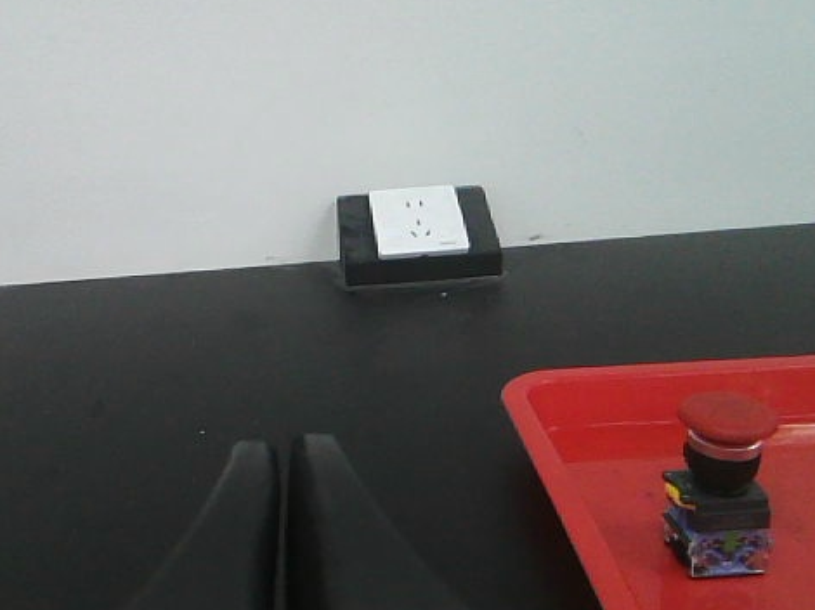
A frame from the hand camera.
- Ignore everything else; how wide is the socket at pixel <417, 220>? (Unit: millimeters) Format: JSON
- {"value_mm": 87}
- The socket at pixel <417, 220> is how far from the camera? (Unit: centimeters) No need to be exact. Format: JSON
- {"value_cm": 83}
